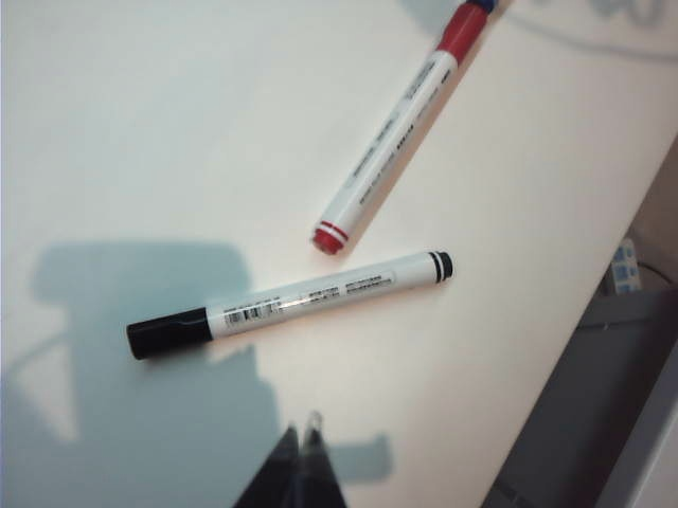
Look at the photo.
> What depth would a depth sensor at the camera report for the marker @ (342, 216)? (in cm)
21.6 cm
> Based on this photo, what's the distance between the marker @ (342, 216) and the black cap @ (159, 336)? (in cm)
9.2 cm
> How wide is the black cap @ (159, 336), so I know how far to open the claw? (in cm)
1.3 cm
